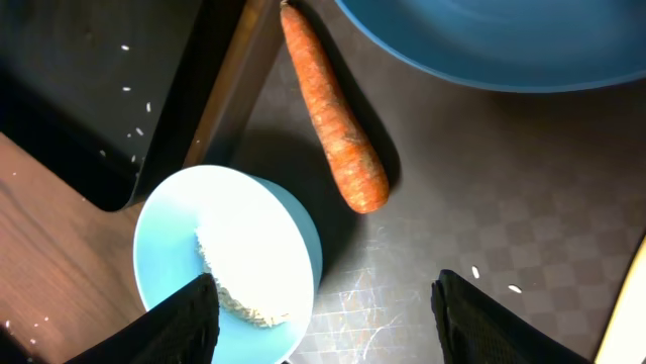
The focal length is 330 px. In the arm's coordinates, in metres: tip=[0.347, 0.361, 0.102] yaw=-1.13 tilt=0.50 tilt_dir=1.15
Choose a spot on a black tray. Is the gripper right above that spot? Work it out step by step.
Black tray: at (86, 49)
Where the gripper would land: (380, 230)
Gap right in the image ≈ -0.240 m
Gap up in the image ≈ 0.130 m
Image right, in the arm's axes = (cos(yaw), sin(yaw)) = (cos(-1.13), sin(-1.13)) = (0.427, -0.904)
Image up, in the arm's axes = (-sin(yaw), cos(yaw)) = (0.904, 0.427)
Move = gap right * image right + gap up * image up = -0.240 * (0.427, -0.904) + 0.130 * (0.904, 0.427) = (0.015, 0.272) m
Goal = tip + move = (0.347, 0.361) + (0.015, 0.272) = (0.362, 0.633) m
Distance to move = sqrt(0.015^2 + 0.272^2) = 0.272 m
Lined up (within 0.02 m)? 0.272 >= 0.02, so no
